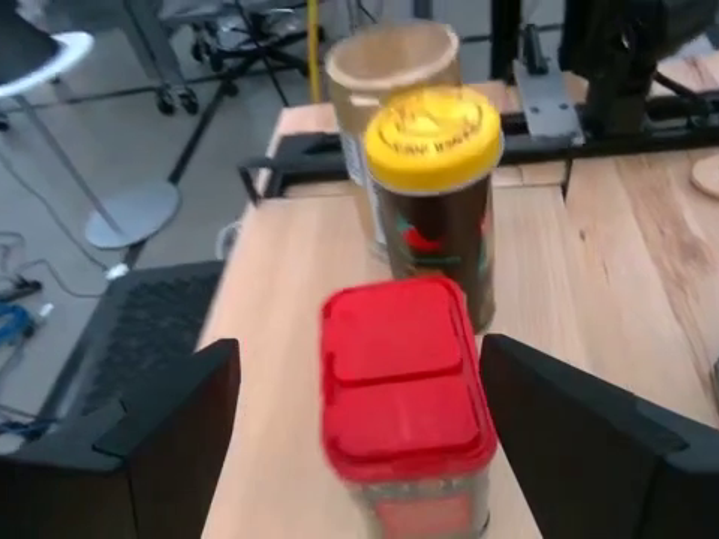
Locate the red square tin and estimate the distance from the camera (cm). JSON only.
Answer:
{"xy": [406, 393], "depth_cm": 13.9}

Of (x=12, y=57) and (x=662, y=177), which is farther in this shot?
(x=12, y=57)

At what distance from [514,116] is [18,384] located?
162.4cm

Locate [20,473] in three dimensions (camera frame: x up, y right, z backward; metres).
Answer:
(-0.018, -0.029, -0.039)

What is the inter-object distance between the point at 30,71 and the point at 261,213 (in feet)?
4.86

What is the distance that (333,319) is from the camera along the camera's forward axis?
6.42 inches

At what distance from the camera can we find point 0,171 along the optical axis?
242.0cm

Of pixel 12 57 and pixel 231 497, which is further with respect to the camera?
pixel 12 57

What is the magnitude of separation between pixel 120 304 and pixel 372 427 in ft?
2.46

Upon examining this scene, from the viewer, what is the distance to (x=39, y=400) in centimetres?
138.8

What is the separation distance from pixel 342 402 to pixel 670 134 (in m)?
0.52

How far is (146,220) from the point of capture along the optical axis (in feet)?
6.19

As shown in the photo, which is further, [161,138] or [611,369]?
[161,138]

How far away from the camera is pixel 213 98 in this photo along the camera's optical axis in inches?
98.70

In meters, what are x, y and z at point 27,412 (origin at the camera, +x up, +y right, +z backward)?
(-0.428, -0.993, -1.364)

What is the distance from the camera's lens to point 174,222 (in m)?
1.86

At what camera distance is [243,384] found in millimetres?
244

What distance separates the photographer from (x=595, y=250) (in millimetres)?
451
